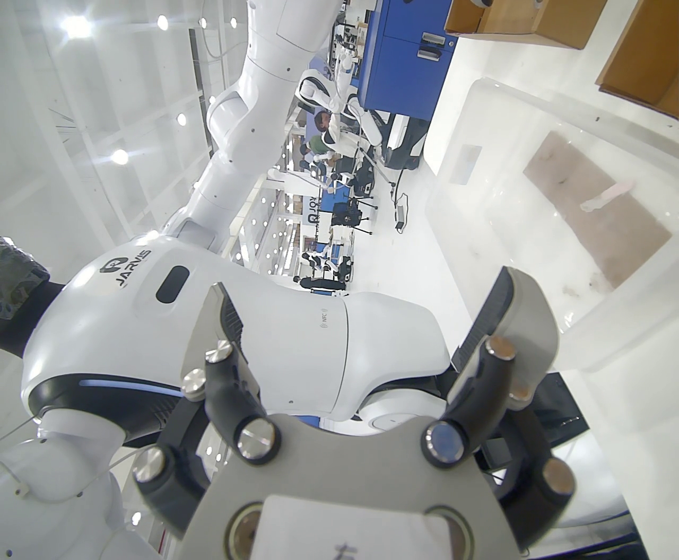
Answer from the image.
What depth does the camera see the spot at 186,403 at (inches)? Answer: ~3.0 in.
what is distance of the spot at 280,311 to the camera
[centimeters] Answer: ~41.7 cm.
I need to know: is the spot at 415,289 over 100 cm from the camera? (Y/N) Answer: Y.
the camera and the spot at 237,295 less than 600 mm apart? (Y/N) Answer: Y.
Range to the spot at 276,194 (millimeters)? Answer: ~5312 mm.
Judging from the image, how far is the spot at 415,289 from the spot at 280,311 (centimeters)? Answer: ~182.6 cm.
